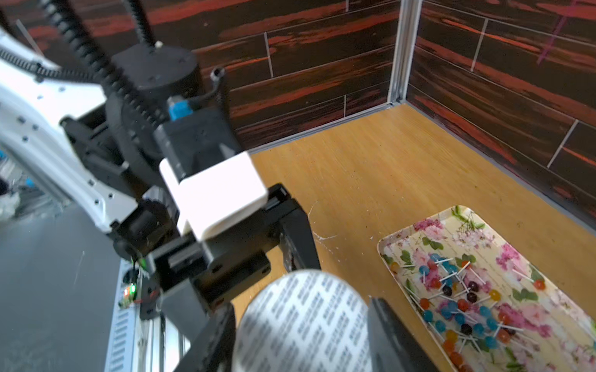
### Distance of point (366, 245) from the lens? Answer in m.
Approx. 0.510 m

### Give me the range from the camera to the bench located at (382, 178). Answer in m.
Approx. 0.619 m

### What distance is the floral tray located at (442, 227) from the camera at? Answer in m.
Approx. 0.512 m

### Can you tell how far point (342, 172) is from the camera? Answer in m.
Approx. 0.651 m

### I'd like the distance from the camera to point (17, 276). Answer in m.
Approx. 0.543 m

### Give me the range from the camera to point (205, 196). Answer in m.
Approx. 0.102 m

### From the camera's point of view, is point (425, 42) more than 0.4 m away? Reply YES or NO.
YES

### Looking at this photo, would you say point (71, 80) is nearer to the camera than point (79, 274)? Reply YES or NO.
YES

